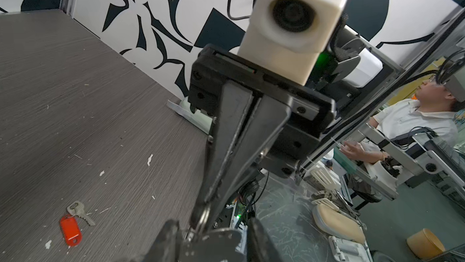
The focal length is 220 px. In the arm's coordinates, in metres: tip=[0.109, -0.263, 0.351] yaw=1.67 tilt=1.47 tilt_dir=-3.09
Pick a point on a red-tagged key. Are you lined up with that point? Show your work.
Red-tagged key: at (70, 228)
Going straight down, the gripper lands: below the image
Error right in the image ≈ -0.076 m
Error up in the image ≈ 0.147 m
Image right, in the arm's axes = (cos(yaw), sin(yaw)) = (cos(1.67), sin(1.67)) = (-0.099, 0.995)
Image up, in the arm's axes = (-sin(yaw), cos(yaw)) = (-0.995, -0.099)
Move = error right × image right + error up × image up = -0.076 × (-0.099, 0.995) + 0.147 × (-0.995, -0.099) = (-0.139, -0.090) m
New position = tip + move = (0.109, -0.263) + (-0.139, -0.090) = (-0.030, -0.353) m
Length of the move = √((-0.139)² + (-0.090)²) = 0.166 m
Lined up (within 0.02 m)? 0.166 ≥ 0.02, so no
